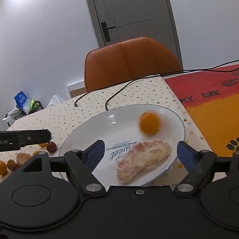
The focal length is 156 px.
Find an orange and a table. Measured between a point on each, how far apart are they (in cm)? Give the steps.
Orange: pixel (149, 123), depth ≈ 25.0 cm
Table: pixel (140, 91), depth ≈ 48.8 cm
Difference across the image ≈ 7.6 cm
Depth difference = 48.8 - 25.0 = 23.8 cm
Distance = √(difference across the image² + depth difference²) = √(7.6² + 23.8²) = 25.0 cm
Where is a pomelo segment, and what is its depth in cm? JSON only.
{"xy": [144, 157], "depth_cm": 21.0}
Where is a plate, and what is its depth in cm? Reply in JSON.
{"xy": [85, 135], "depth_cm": 28.8}
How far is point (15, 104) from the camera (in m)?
1.714
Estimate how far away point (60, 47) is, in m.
1.542
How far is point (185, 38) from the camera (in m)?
1.448
